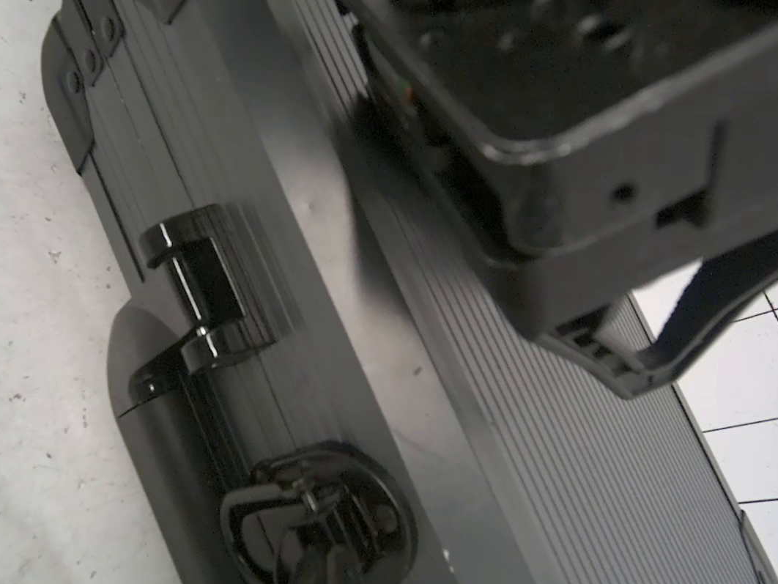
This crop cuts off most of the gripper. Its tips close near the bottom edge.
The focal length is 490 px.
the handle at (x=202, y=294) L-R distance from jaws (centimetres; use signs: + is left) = 3.0
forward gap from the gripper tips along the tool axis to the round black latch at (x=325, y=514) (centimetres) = 0.9
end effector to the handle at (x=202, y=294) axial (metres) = 0.039
